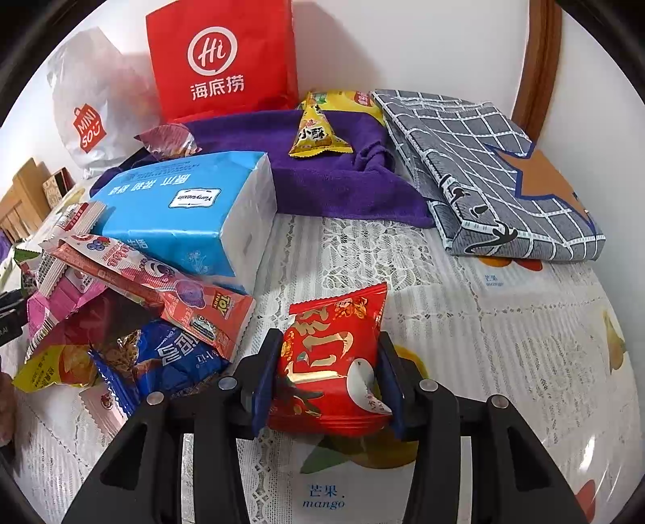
the surface at (408,305) z distance from camera - 0.140 m
the surface at (370,86) depth from viewpoint - 0.357 m
Distance (the surface at (370,86), the surface at (465,234)) - 0.384 m
the surface at (433,253) depth from viewpoint - 0.168 m
the surface at (465,234) camera distance - 0.143 m
closer to viewer the surface at (266,359) vs the surface at (159,173) - the surface at (266,359)
measured distance the surface at (131,224) to the surface at (159,173) - 0.050 m
